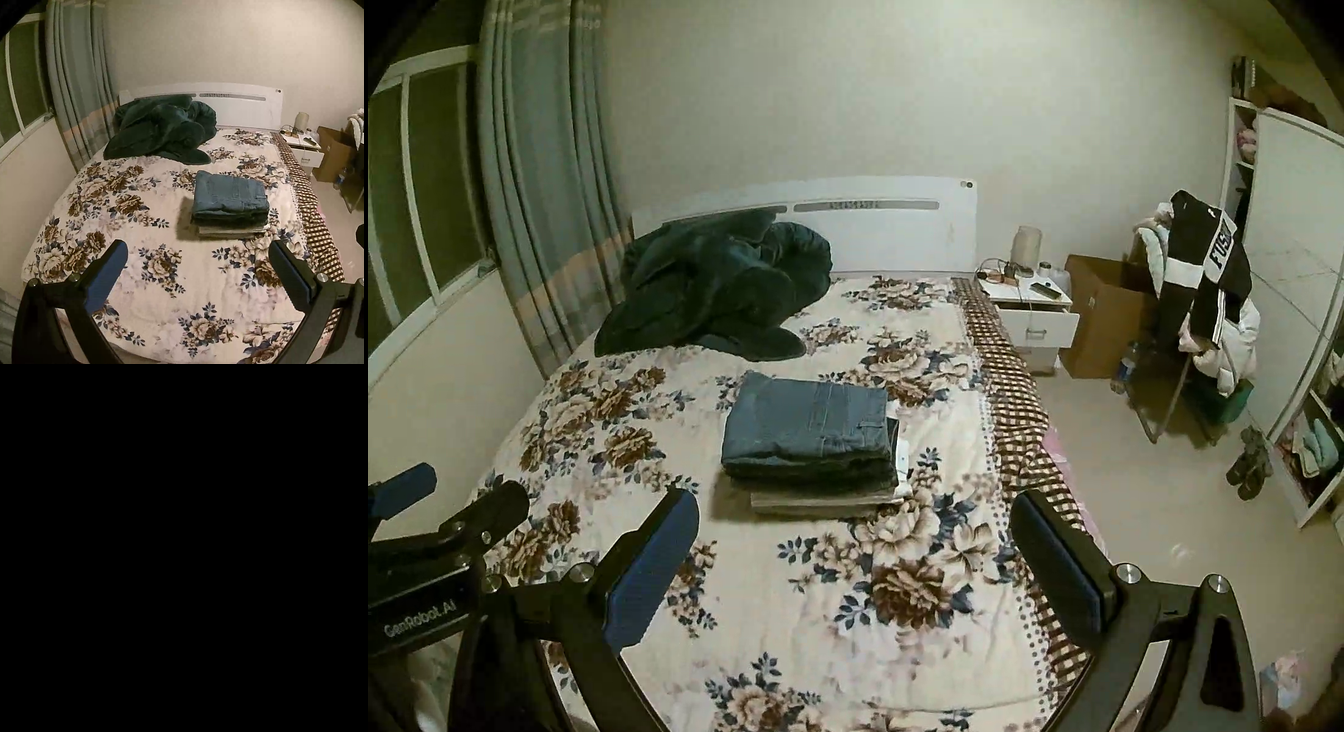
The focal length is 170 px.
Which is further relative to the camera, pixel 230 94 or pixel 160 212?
pixel 230 94

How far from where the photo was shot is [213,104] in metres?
1.631

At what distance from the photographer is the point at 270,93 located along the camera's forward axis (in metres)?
1.450

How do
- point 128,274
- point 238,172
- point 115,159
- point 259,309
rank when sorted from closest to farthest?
point 259,309 < point 128,274 < point 238,172 < point 115,159

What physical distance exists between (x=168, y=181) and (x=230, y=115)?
3.586 ft

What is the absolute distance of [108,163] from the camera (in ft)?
4.224

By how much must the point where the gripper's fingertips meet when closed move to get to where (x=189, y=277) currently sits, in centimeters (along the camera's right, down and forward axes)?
(1.0, 33.3, 47.3)

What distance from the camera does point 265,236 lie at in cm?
68.2

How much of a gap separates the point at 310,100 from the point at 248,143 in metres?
1.058

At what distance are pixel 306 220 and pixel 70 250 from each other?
1242 millimetres

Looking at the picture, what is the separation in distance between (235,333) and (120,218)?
75.9cm

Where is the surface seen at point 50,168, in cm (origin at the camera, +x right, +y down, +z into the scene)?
(-111.4, -13.1, 113.6)

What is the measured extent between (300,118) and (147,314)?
7.135 ft

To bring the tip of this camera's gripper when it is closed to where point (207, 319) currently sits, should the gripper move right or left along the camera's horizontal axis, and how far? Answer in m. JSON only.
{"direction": "right", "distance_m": 0.068}

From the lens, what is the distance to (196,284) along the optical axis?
0.574m

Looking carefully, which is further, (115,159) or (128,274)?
(115,159)

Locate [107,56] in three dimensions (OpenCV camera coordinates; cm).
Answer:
(-90.0, -145.8, 145.2)

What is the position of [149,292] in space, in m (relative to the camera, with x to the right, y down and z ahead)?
(-0.139, 0.424, 0.561)

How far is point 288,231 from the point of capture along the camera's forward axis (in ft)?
2.228

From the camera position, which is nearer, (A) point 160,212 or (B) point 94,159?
(A) point 160,212

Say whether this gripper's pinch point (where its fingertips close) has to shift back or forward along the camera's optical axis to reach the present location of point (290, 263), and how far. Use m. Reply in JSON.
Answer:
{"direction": "back", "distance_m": 0.048}

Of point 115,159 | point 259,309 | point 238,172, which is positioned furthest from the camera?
point 115,159

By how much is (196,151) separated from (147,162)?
36.4cm

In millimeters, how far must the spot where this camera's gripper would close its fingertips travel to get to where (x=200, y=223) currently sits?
549

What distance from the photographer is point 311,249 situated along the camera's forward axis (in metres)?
0.582

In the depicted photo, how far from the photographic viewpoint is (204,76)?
59.78 inches

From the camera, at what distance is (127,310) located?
0.502 metres
